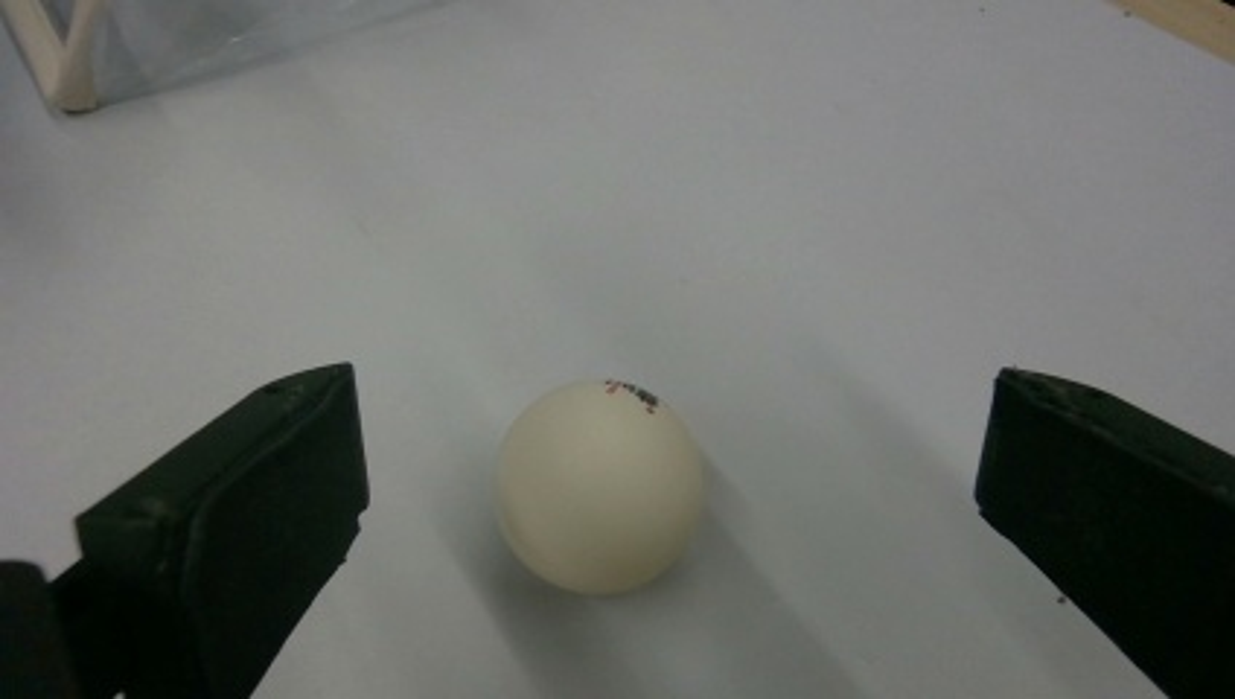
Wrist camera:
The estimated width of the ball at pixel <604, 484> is 37 millimetres.
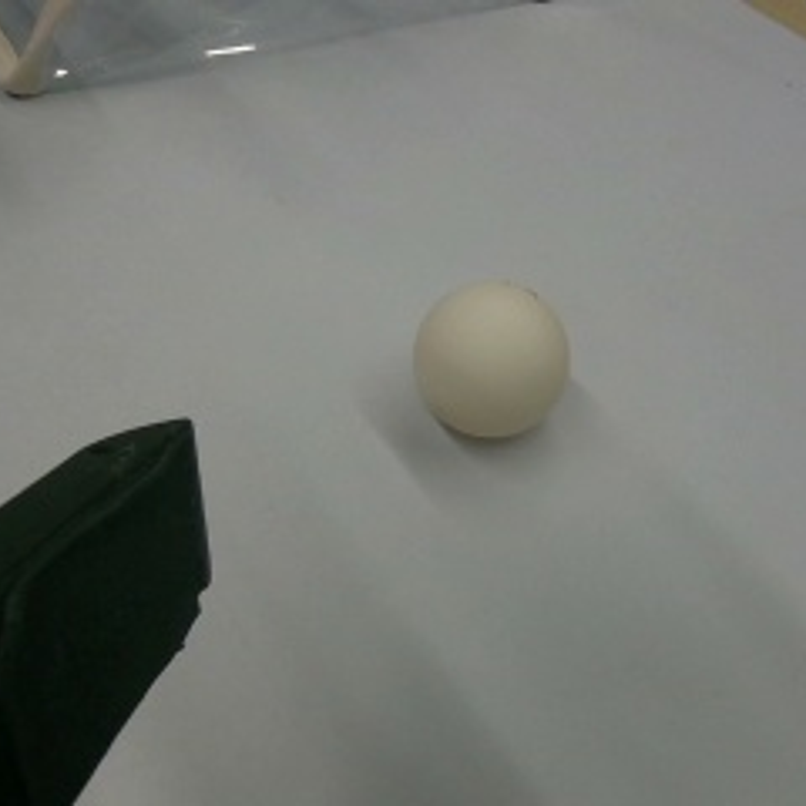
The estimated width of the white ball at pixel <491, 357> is 38 millimetres.
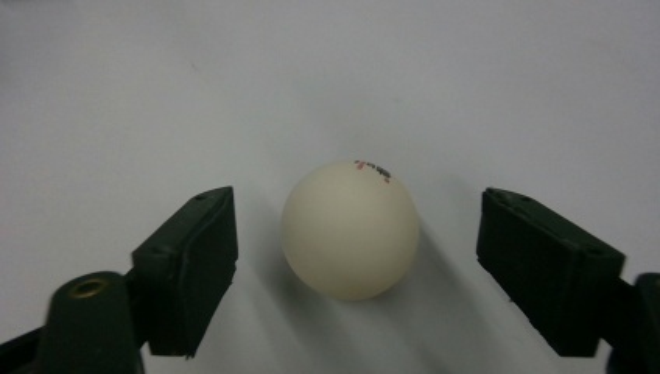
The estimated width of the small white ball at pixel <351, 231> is 37 millimetres.
